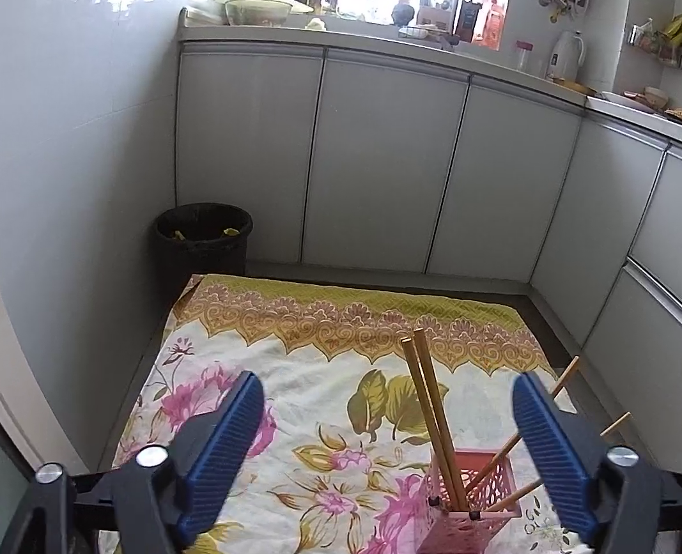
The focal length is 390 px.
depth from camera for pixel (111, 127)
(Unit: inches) 25.1
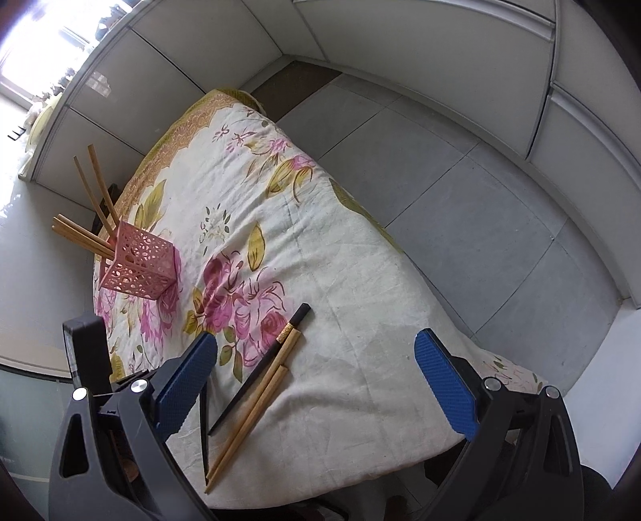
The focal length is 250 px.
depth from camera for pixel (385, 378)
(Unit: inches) 6.4
